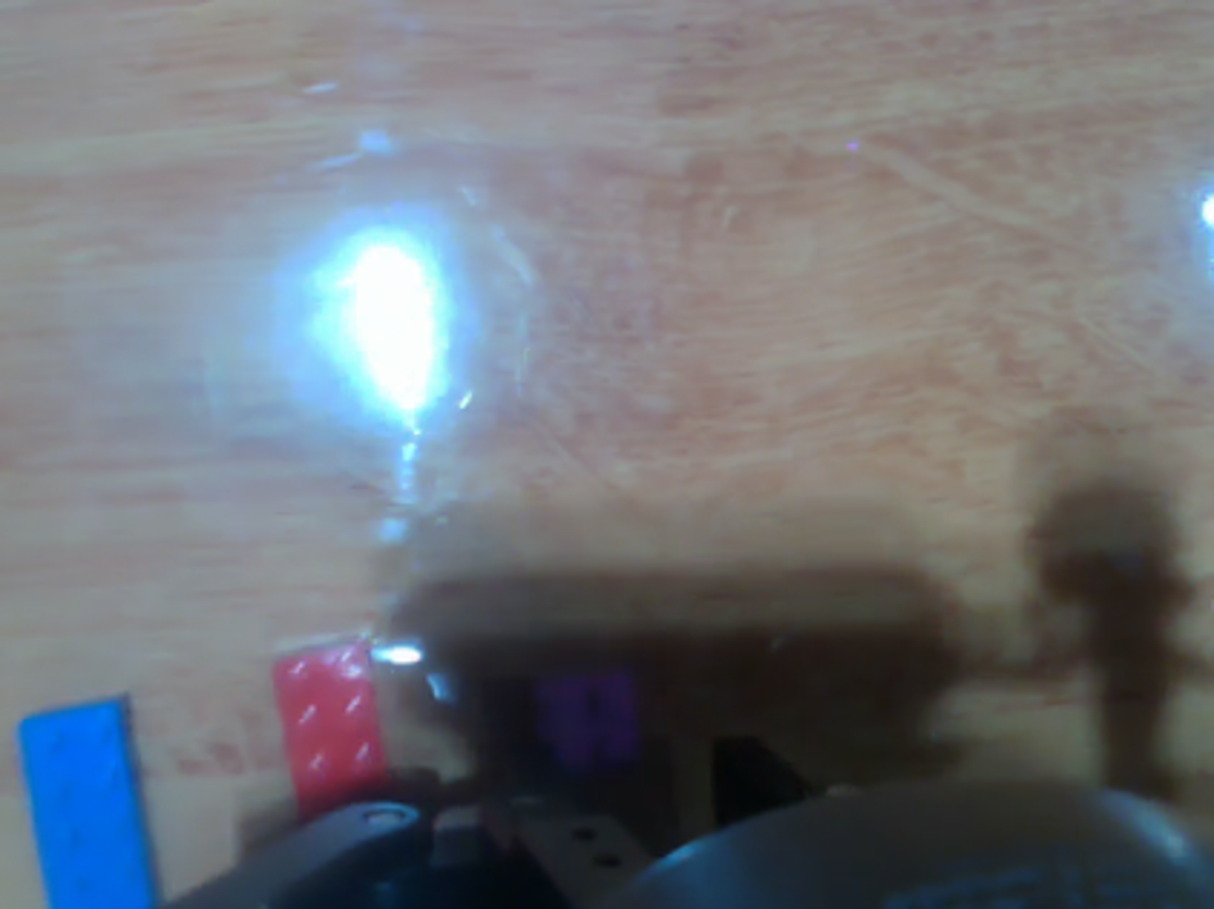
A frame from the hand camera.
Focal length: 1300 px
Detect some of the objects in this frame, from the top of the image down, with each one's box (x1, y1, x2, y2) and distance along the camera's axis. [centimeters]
- red toy brick: [273, 641, 388, 817], 21.8 cm
- purple toy brick: [538, 673, 639, 774], 22.3 cm

